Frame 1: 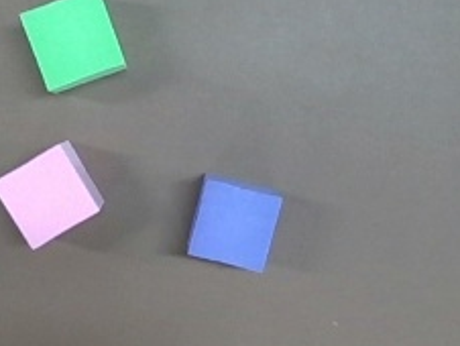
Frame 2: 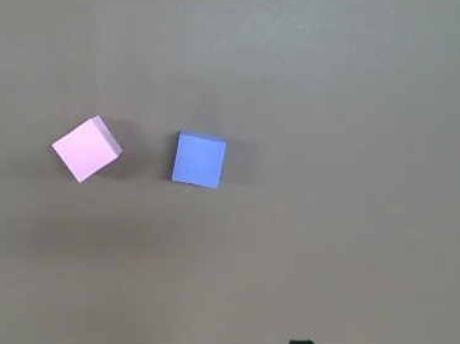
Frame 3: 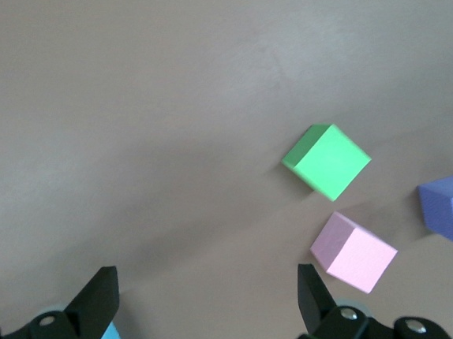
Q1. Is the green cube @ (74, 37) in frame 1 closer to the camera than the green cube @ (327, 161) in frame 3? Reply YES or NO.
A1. NO.

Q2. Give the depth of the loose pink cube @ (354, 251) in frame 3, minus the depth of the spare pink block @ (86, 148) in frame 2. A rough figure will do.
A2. -265 mm.

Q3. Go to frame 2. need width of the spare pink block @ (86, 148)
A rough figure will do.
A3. 70 mm.

